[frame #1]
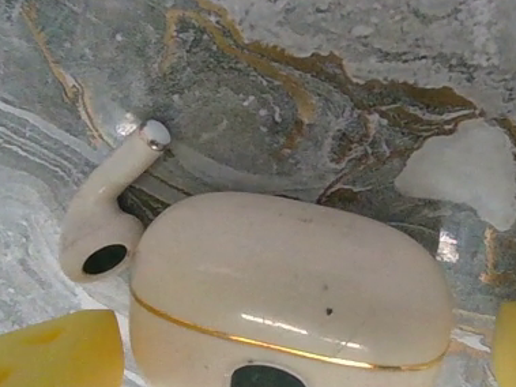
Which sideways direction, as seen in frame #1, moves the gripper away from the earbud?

right

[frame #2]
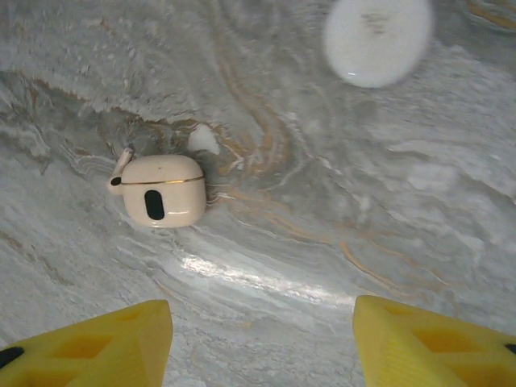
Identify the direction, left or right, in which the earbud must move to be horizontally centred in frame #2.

right

